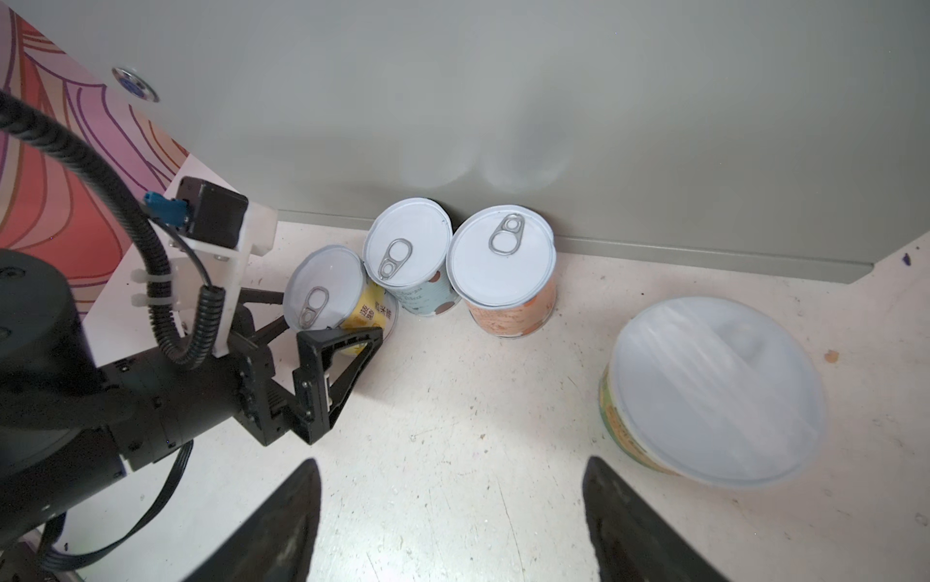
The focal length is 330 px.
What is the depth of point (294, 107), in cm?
22.0
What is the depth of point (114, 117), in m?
0.52
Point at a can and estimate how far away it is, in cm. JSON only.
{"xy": [502, 251], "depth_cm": 22.3}
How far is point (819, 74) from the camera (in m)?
0.12
